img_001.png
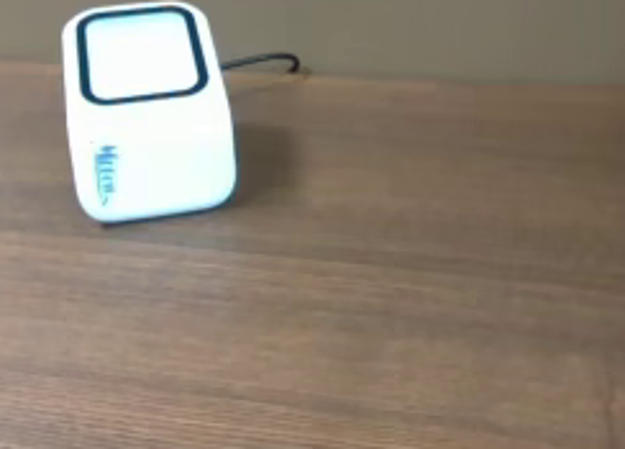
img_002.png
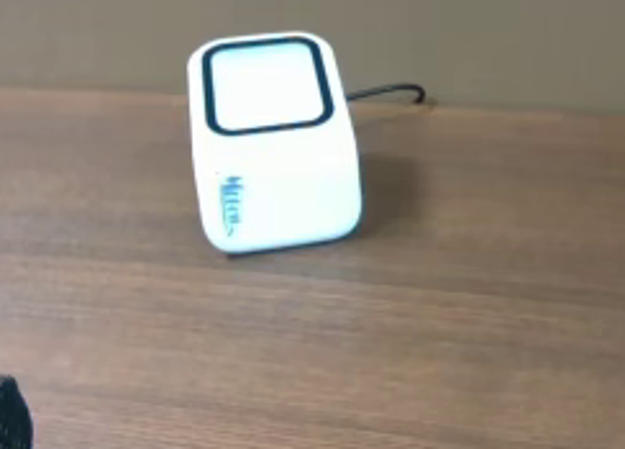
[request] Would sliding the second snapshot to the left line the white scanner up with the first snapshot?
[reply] Yes.
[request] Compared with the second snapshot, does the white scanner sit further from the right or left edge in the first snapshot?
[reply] Right.
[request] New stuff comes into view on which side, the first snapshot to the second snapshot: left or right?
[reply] Left.
